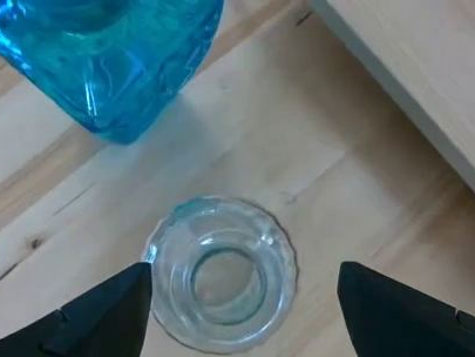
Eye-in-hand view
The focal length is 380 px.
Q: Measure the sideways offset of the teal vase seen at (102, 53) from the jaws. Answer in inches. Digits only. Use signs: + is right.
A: -2
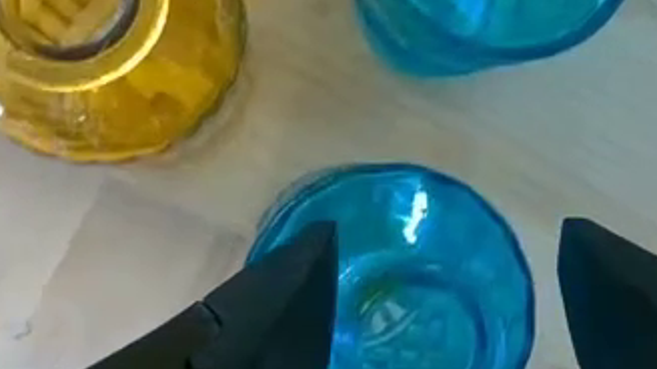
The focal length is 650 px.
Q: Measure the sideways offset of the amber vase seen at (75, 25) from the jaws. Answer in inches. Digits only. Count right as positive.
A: -3
